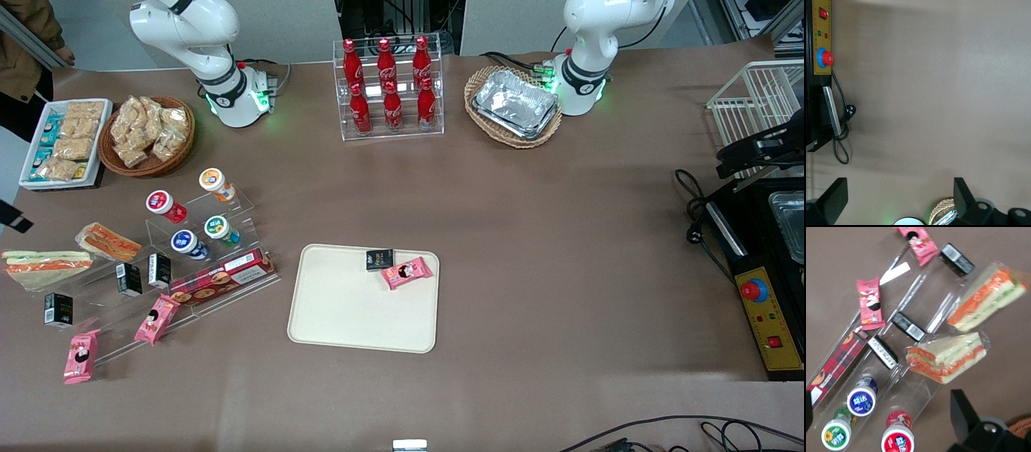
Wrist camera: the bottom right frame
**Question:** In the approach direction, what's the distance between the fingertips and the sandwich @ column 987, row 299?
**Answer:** The sandwich @ column 987, row 299 is 24.6 centimeters ahead.

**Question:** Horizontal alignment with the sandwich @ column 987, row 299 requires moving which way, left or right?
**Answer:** Pretty sure it's right.

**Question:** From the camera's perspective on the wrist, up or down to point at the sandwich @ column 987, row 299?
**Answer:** Go up.

